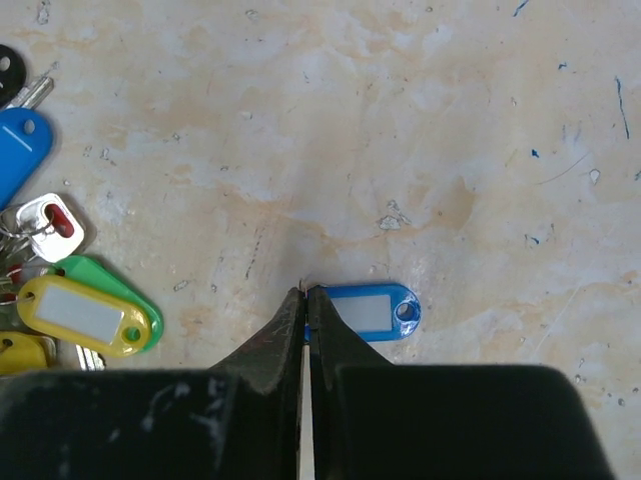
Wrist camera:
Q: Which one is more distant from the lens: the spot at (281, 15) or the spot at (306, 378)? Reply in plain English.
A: The spot at (281, 15), by depth.
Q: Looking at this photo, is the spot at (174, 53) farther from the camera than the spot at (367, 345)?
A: yep
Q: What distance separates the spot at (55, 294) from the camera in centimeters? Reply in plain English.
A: Approximately 14.6 centimetres.
